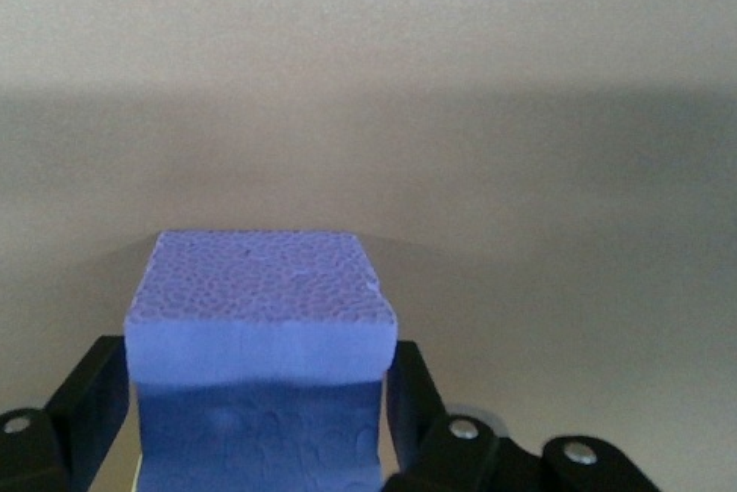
please estimate depth for the purple block located at <259, 295>
Answer in cm. A rough figure will do. Answer: 13 cm
What's the planar correction from the current tool axis to the purple block located at <259, 295> (cm)? A rough figure will do. Answer: Right by 0 cm, up by 3 cm
